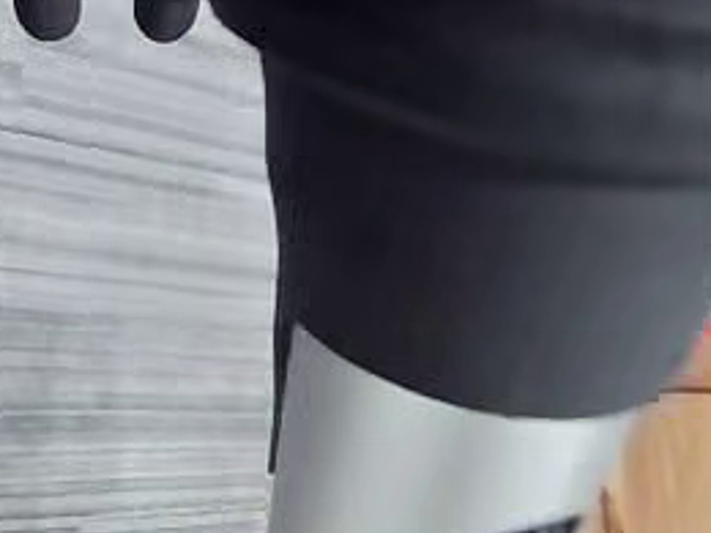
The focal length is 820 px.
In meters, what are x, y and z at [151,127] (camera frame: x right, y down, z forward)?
(-0.199, -0.134, 0.774)

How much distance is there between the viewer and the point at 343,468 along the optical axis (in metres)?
0.072

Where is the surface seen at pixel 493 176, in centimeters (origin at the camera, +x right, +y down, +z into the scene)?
(0.9, -0.6, 5.6)

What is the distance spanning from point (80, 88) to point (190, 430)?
33.8cm

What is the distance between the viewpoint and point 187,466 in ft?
2.589

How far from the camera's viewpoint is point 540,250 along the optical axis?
0.058m

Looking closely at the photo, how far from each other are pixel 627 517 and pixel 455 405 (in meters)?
0.709

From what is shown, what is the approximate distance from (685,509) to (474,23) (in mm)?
708

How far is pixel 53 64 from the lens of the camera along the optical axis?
695 millimetres

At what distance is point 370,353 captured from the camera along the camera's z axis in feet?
0.221

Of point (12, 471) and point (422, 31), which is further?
point (12, 471)

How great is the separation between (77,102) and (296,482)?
2.301 feet

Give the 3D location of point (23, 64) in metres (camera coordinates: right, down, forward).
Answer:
(-0.291, -0.175, 0.670)

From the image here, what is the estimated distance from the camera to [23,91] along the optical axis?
26.38 inches

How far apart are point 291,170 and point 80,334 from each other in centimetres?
68.8

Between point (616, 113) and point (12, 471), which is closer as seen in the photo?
point (616, 113)

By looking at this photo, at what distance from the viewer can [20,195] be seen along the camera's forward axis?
2.189 feet

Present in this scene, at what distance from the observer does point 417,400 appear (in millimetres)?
67

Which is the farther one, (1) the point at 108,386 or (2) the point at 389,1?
(1) the point at 108,386

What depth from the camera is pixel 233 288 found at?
2.768ft

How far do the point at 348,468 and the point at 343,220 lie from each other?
22 millimetres
